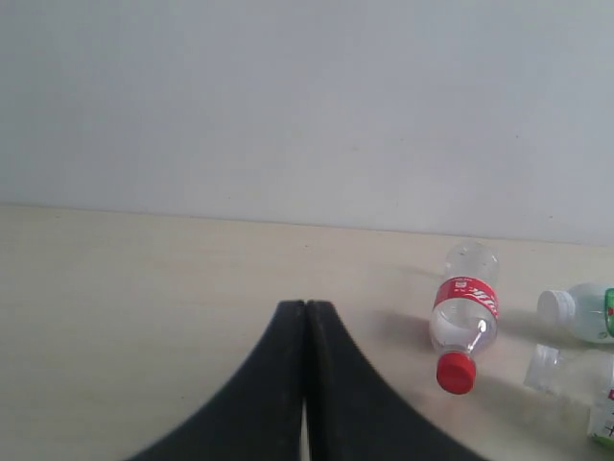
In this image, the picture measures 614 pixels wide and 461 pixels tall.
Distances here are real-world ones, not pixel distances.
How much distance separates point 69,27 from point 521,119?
605 millimetres

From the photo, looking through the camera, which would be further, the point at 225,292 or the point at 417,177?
the point at 417,177

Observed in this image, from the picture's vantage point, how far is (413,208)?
72.2 cm

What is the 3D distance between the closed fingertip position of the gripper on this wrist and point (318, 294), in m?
0.43

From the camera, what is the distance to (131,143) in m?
0.65

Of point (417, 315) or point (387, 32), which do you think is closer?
point (417, 315)

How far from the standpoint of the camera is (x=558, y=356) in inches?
19.21

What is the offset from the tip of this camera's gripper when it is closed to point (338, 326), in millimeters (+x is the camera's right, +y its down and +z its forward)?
(5, -7, -18)

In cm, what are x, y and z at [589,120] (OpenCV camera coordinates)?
(40.3, -12.5, 67.6)

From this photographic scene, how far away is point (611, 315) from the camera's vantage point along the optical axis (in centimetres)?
48.0

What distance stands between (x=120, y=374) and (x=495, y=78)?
0.57m

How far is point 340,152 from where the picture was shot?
674 millimetres

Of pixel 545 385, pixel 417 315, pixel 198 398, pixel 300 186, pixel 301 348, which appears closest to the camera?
pixel 301 348

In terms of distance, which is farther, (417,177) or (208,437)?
(417,177)

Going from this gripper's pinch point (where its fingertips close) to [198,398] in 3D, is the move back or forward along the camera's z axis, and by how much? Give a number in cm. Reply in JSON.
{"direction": "forward", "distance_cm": 26.6}

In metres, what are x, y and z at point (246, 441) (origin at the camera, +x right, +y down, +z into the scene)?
(-0.008, 0.030, 0.062)

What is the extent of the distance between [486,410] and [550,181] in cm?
43.2

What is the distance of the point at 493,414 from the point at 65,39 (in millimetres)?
621

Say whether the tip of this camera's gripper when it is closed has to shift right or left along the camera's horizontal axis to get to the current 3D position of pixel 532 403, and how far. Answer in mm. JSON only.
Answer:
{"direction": "right", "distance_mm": 199}

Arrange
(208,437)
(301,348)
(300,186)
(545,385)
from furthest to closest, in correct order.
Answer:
(300,186), (545,385), (301,348), (208,437)

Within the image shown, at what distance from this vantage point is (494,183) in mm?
712

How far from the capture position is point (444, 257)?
0.67m

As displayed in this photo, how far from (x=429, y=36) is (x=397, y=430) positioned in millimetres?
618

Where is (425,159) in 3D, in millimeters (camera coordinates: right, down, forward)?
(175, -72, 688)

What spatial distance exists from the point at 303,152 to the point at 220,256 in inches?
7.49

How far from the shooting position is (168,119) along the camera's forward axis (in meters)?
0.64

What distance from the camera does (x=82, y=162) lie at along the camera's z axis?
0.66 meters
